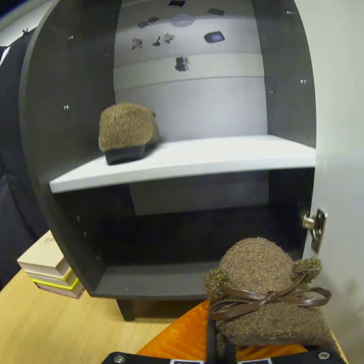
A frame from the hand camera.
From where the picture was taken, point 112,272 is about 12.6 in away.
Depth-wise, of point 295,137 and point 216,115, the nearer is point 295,137.
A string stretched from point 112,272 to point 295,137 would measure 15.0 in.
